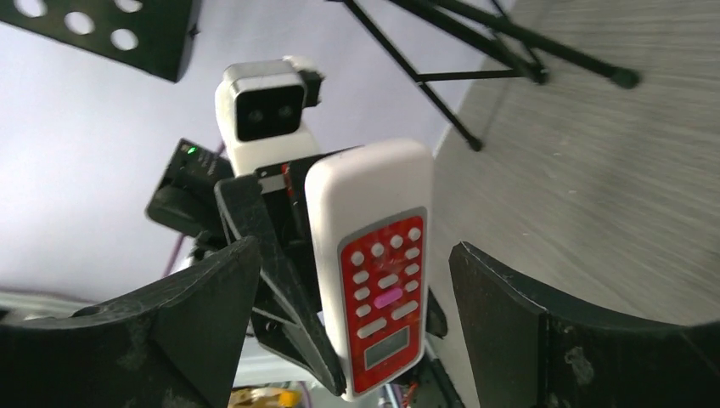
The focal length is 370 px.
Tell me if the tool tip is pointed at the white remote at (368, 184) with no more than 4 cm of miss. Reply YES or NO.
YES

